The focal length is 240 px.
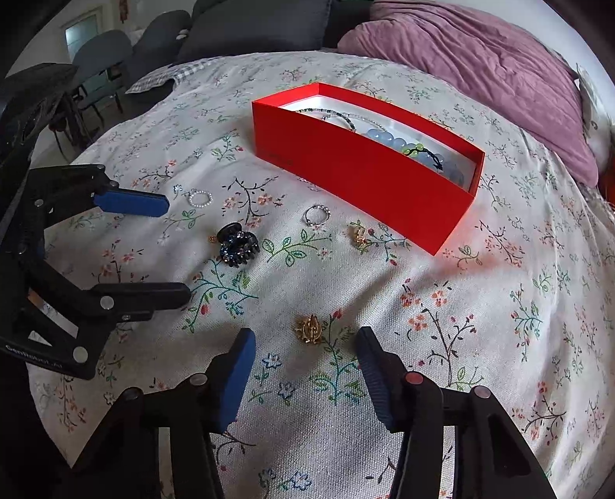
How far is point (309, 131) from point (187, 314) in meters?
0.143

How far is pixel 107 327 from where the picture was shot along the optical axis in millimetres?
73

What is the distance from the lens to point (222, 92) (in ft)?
1.234

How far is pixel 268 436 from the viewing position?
3.29 inches

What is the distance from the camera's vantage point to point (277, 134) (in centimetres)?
17.8

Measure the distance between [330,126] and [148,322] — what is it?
6.51 inches

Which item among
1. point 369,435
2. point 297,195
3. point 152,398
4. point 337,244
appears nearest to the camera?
point 152,398

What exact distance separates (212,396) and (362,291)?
0.317 ft

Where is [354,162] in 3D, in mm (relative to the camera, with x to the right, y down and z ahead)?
(31, -59, 151)

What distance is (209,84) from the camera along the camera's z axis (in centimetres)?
45.0

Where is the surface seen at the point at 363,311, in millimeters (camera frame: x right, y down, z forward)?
(31, 33, 125)

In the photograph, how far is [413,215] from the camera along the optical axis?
146mm

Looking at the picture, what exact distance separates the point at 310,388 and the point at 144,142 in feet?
1.137

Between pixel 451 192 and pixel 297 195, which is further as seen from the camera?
pixel 297 195

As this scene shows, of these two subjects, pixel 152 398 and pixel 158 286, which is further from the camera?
pixel 158 286

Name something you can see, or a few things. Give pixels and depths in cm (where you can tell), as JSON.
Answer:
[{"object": "gold earring", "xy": [358, 236], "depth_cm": 15.5}, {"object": "open red box", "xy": [364, 173], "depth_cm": 15.1}, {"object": "pearl ring", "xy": [198, 199]}, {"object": "gold ring", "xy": [310, 329]}, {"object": "pale blue bead bracelet", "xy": [388, 139]}, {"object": "purple pillow", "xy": [492, 71]}]

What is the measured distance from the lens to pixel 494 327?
0.376 feet

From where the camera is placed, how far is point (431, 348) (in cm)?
11.0
